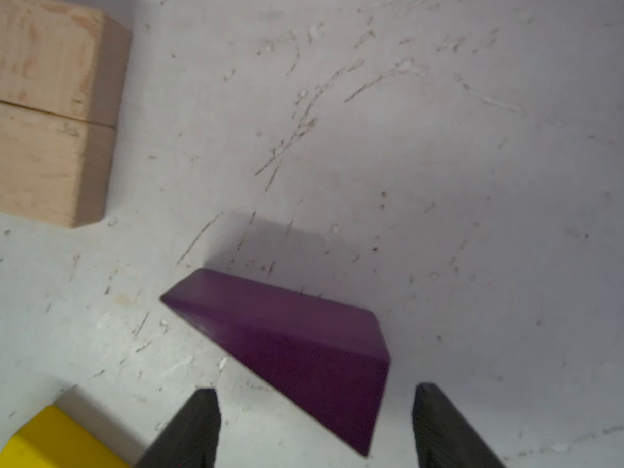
the purple wedge alignment move from the gripper axis: Left: 0.005m and up: 0.021m
viewer distance to the purple wedge: 0.085m
